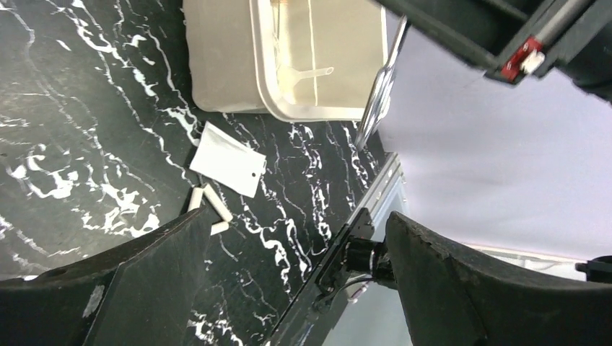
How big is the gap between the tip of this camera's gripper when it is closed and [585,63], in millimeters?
168

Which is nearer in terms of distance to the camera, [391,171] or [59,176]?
[59,176]

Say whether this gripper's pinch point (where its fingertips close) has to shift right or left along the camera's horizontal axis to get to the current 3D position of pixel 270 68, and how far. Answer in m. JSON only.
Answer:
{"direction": "left", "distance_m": 0.020}

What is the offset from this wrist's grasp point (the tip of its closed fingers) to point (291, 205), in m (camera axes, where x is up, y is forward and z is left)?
(-0.027, 0.323, 0.010)

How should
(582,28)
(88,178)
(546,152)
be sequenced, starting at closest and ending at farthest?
(582,28) < (88,178) < (546,152)

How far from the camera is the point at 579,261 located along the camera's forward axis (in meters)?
0.65

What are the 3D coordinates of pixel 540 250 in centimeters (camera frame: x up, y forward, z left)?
(-17.1, 70.5, -54.9)

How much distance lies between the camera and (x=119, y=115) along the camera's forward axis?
11.25 inches

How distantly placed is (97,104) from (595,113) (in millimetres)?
696

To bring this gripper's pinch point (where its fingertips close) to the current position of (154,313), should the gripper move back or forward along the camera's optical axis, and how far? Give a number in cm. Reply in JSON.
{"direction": "back", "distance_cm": 5.6}

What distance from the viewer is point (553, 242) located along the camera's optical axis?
67.4 centimetres

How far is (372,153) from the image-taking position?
2.195 ft

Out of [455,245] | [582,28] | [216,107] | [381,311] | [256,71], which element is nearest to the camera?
[455,245]

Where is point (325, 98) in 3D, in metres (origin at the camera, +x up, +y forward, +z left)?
(0.107, 0.430, -0.034)

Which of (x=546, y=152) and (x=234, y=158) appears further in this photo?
(x=546, y=152)

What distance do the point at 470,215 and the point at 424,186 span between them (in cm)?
12.6

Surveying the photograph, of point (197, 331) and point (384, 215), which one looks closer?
point (197, 331)

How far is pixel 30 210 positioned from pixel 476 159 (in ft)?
2.35

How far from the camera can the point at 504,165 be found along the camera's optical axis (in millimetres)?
629

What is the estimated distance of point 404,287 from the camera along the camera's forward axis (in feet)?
0.40

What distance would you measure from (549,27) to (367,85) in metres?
0.25

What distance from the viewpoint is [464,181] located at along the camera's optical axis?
699 mm

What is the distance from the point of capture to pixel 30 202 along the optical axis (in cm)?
23.8

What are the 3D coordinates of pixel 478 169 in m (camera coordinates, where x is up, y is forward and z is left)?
(0.014, 0.665, -0.383)

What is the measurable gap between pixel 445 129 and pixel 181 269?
65.0cm

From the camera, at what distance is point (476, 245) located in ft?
2.59

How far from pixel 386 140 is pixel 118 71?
58.6 cm
